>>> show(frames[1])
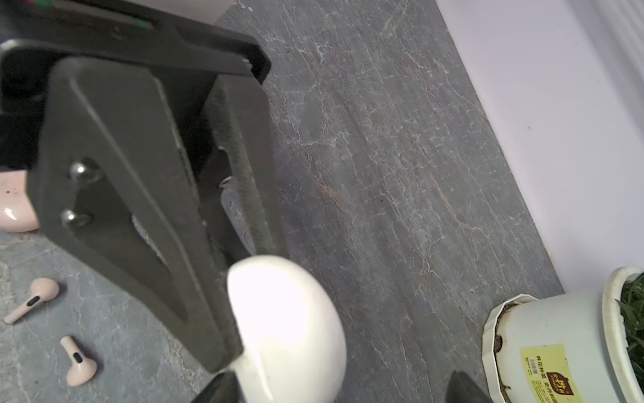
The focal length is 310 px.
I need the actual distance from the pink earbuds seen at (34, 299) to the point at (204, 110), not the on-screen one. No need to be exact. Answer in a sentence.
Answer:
My estimate is 20cm.
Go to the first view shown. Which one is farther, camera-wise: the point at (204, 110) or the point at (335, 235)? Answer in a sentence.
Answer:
That would be the point at (335, 235).
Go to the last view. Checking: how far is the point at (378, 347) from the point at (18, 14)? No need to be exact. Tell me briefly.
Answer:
About 32cm apart.
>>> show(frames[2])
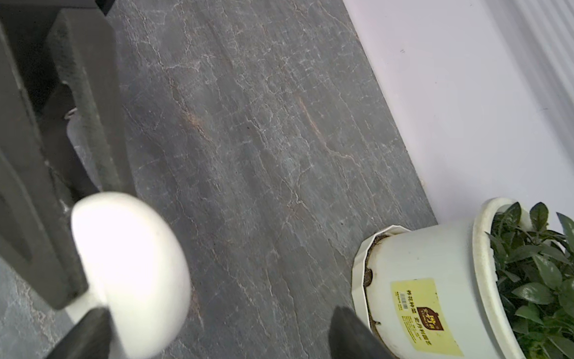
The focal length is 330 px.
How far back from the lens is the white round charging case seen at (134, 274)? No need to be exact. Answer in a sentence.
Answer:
It's 8cm away.
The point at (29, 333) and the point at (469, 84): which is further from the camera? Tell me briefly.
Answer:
Farther: the point at (469, 84)
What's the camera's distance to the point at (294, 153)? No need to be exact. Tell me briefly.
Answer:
Depth: 42cm.
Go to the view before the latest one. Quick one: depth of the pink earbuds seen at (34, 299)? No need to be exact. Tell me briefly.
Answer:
Roughly 21cm from the viewpoint.
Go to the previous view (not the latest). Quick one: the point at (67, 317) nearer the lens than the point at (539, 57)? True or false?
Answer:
true
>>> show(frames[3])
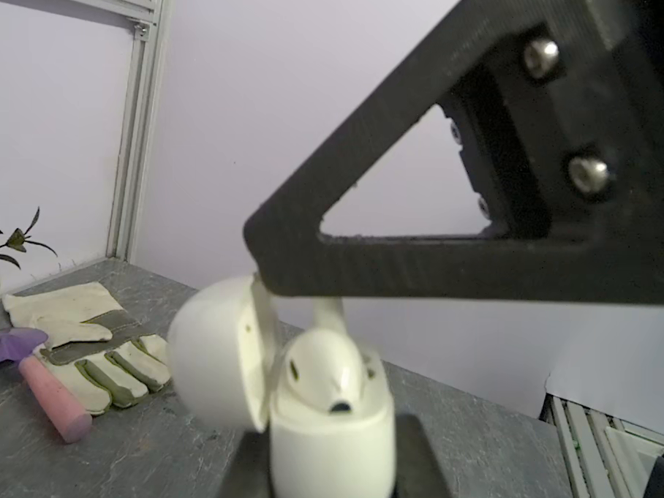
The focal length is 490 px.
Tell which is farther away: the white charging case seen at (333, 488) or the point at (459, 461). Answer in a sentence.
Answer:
It would be the point at (459, 461).
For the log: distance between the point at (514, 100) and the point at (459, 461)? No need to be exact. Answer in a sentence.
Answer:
It comes to 55cm.
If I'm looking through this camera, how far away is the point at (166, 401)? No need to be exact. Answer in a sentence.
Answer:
The depth is 54cm.
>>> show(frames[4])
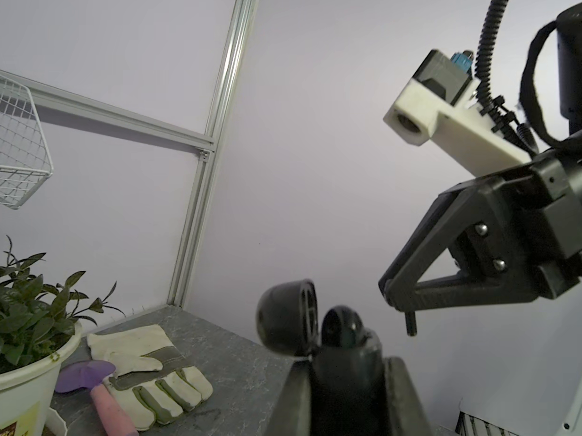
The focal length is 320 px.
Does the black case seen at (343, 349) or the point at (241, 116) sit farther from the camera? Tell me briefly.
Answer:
the point at (241, 116)
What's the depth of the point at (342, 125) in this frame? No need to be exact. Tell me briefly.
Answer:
74cm from the camera.
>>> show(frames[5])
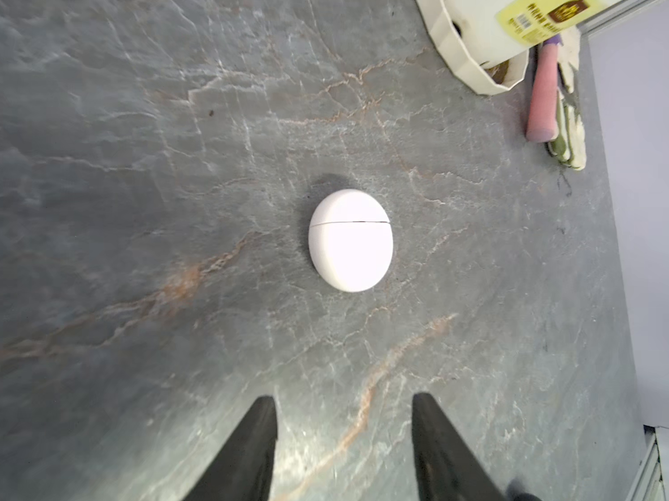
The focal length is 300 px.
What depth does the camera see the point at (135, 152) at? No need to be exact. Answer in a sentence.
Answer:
That's 12cm.
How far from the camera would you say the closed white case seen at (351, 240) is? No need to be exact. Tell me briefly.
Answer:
Depth: 15cm.
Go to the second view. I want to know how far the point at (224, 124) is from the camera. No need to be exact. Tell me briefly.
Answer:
37cm or so.
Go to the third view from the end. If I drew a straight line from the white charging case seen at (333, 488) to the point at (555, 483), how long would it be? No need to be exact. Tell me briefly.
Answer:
About 58cm apart.
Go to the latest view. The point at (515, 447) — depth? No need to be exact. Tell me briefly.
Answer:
About 26cm from the camera.
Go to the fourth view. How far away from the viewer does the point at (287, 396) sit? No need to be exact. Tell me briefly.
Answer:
8cm.
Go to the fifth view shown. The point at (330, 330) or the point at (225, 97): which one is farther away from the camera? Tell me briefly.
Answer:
The point at (330, 330), by depth.
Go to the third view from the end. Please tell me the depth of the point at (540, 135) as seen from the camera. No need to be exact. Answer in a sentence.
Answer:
It's about 8cm away.
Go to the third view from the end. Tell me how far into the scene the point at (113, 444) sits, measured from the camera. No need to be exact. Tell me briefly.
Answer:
47cm from the camera.
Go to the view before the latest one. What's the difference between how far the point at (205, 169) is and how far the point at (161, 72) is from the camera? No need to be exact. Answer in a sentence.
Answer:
It's 17cm deeper.
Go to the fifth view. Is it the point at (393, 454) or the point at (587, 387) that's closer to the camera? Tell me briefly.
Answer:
The point at (393, 454), by the look of it.
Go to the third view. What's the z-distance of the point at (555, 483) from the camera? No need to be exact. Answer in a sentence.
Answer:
The point at (555, 483) sits about 57cm away.
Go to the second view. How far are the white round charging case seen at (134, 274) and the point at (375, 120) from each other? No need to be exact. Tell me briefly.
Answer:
Around 52cm, point to point.
